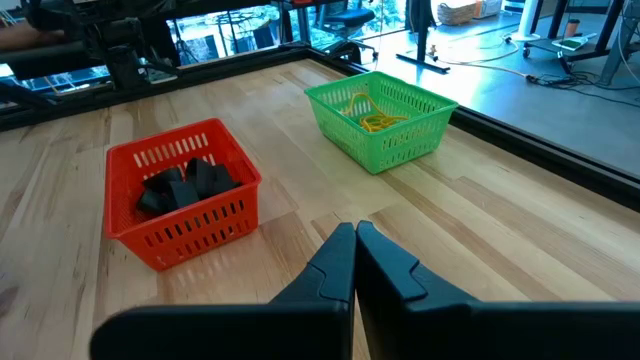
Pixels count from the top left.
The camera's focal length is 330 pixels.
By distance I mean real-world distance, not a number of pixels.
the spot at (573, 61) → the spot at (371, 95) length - 3.2 m
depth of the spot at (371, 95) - 0.4 m
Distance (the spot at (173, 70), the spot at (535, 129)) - 2.1 m
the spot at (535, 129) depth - 2.0 m
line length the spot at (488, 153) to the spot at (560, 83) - 2.8 m
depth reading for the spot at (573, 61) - 2.8 m
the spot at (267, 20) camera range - 3.1 m
